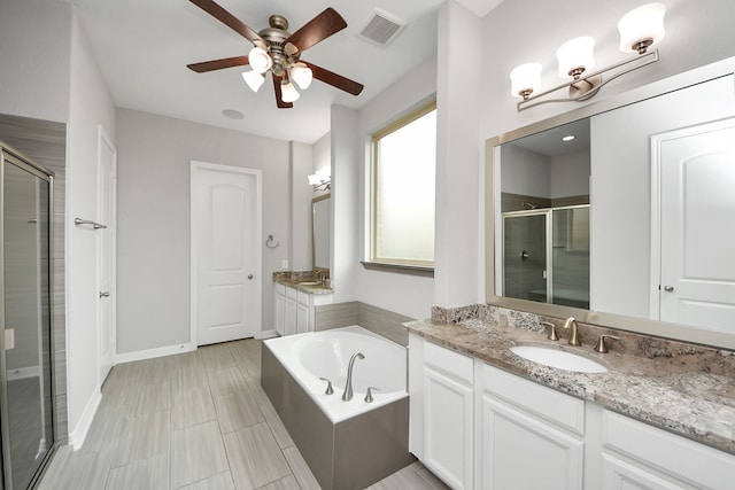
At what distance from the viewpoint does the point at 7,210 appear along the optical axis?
1321mm

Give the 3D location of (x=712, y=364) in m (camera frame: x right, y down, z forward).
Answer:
(1.25, 0.43, 1.04)

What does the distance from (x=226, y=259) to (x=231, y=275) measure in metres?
0.22

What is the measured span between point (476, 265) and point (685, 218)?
966 mm

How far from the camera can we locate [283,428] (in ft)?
6.57

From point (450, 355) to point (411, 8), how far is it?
207cm

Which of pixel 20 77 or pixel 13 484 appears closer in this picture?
pixel 13 484

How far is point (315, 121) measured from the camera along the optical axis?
3416 millimetres

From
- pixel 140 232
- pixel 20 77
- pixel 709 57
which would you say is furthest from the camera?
pixel 140 232

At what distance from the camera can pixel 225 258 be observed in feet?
12.0

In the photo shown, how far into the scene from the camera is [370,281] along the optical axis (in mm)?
2945

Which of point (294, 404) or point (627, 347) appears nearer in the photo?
point (627, 347)

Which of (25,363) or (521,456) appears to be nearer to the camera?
(521,456)

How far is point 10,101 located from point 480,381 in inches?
117

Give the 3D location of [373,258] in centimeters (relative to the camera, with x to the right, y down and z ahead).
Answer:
(7, 14, 299)

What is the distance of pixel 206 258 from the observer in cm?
356

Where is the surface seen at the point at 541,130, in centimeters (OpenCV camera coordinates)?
(96, -63, 157)

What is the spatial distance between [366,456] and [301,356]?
1.07 m

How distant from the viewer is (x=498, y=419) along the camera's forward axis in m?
1.21

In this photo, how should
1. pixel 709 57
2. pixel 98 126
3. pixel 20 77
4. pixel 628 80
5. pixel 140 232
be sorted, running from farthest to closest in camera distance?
pixel 140 232 → pixel 98 126 → pixel 20 77 → pixel 628 80 → pixel 709 57

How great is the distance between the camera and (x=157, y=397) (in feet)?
7.88

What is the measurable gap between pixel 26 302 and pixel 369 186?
8.25ft

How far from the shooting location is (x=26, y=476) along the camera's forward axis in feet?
4.69
